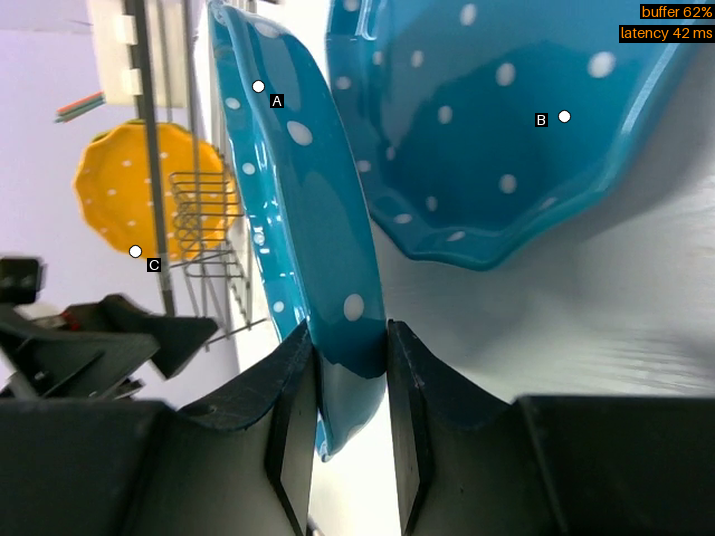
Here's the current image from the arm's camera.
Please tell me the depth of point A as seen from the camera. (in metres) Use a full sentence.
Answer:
The range from the camera to point A is 0.114 metres.
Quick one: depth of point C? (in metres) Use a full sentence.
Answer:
The camera is separated from point C by 0.592 metres.
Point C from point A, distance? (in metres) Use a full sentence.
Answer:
Measured in 3D, the distance from point C to point A is 0.550 metres.
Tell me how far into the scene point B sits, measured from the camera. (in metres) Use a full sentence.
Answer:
In this image, the depth of point B is roughly 0.138 metres.
